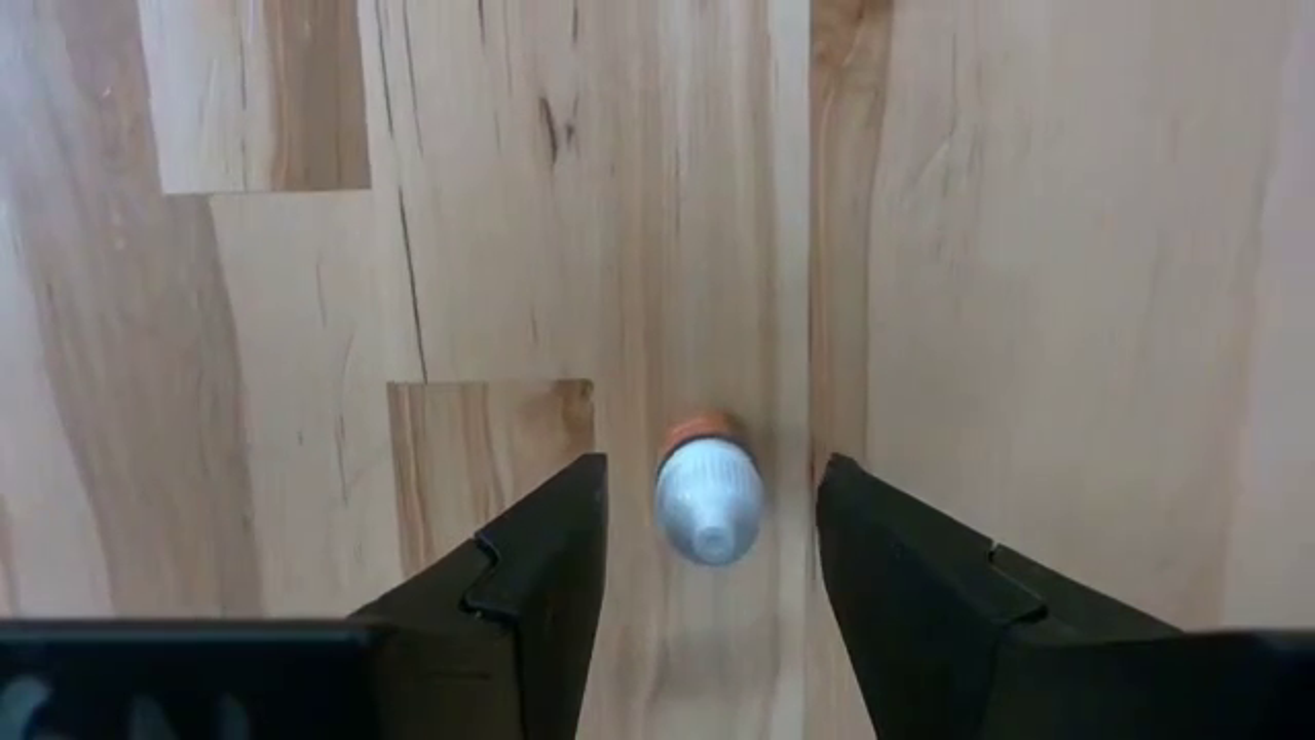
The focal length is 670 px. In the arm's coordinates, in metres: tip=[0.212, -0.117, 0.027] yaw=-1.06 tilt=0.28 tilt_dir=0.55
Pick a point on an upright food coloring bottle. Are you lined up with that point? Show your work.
Upright food coloring bottle: pixel (707, 490)
Spot straight below the gripper: (723, 491)
Offset right in the image ≈ -0.002 m
Offset up in the image ≈ 0.000 m
Image right, in the arm's axes = (cos(yaw), sin(yaw)) = (cos(-1.06), sin(-1.06)) = (0.489, -0.872)
Image up, in the arm's axes = (-sin(yaw), cos(yaw)) = (0.872, 0.489)
Move = offset right × image right + offset up × image up = -0.002 × (0.489, -0.872) + 0.000 × (0.872, 0.489) = (-0.001, 0.002) m
Target = tip + move = (0.212, -0.117) + (-0.001, 0.002) = (0.211, -0.115) m
Distance to move = √((-0.001)² + 0.002²) = 0.002 m
Lined up (within 0.02 m)? 0.002 < 0.02, so yes
